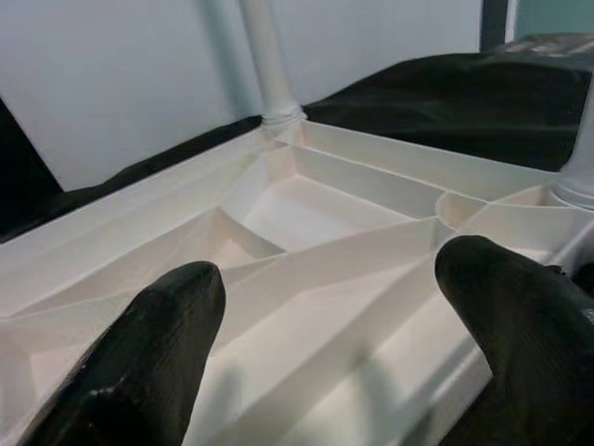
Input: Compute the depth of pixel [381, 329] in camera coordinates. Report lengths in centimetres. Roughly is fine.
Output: 19 centimetres
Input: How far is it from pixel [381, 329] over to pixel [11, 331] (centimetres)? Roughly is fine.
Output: 21 centimetres
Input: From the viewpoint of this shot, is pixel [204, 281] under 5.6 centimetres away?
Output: no
